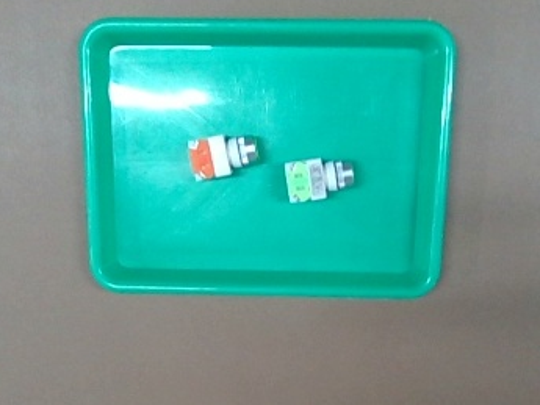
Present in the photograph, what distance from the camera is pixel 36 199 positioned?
0.601m

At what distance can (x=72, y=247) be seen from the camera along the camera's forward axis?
60.5cm

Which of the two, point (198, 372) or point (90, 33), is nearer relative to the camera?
point (90, 33)

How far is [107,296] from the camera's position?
1.998ft

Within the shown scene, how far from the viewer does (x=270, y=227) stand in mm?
599

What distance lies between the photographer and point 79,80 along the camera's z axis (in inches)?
23.16

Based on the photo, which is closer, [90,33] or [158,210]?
[90,33]

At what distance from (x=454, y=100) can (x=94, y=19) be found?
1.125 ft

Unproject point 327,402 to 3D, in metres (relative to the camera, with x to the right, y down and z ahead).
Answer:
(0.061, 0.210, 0.616)

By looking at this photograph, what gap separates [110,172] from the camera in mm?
593

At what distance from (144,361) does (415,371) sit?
0.921ft

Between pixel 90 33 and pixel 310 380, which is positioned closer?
pixel 90 33

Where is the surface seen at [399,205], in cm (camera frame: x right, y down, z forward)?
(12.6, 0.4, 59.3)

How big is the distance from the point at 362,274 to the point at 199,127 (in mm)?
213

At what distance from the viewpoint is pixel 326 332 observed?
0.609 metres

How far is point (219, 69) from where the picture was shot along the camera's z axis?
0.585 meters

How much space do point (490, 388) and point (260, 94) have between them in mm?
378

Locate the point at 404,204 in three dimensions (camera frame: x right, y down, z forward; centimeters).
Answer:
(13.0, 0.3, 59.2)

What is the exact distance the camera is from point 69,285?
0.609 m

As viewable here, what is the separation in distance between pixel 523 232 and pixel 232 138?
0.298m

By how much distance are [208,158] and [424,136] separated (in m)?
0.202
